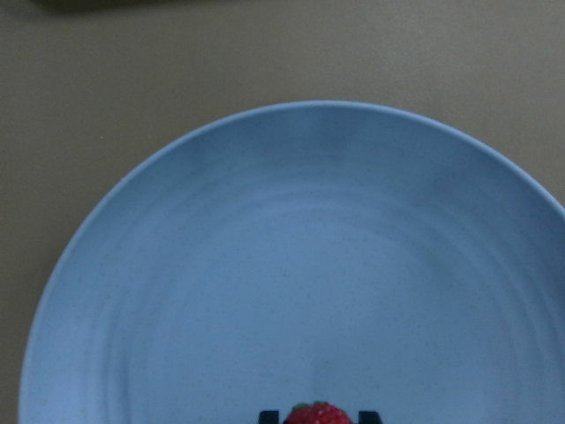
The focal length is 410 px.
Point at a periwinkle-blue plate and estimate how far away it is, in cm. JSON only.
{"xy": [350, 255], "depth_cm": 17.7}
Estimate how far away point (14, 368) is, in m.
0.181
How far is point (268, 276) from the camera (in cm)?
17.8
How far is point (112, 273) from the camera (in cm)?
16.5
